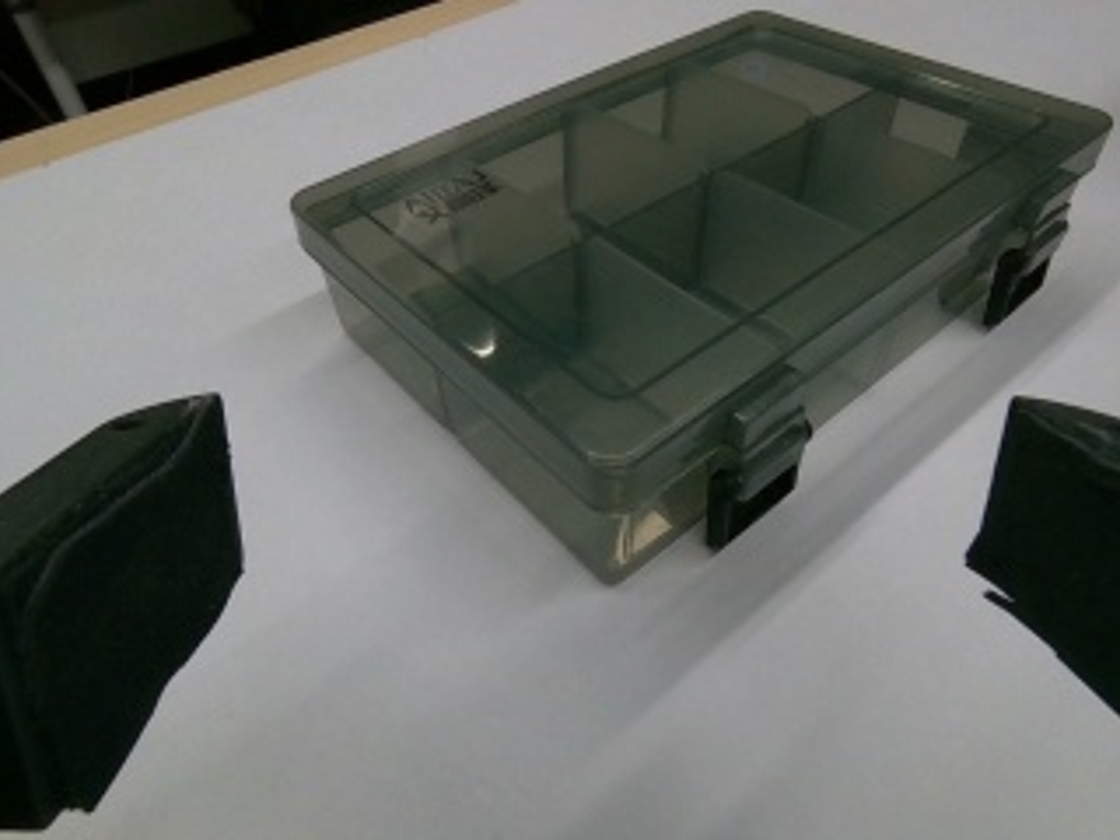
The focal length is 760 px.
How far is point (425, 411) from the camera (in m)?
0.215
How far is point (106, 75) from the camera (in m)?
1.432
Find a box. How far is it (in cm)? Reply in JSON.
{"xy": [691, 264], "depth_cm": 23.4}
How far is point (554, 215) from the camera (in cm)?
20.2
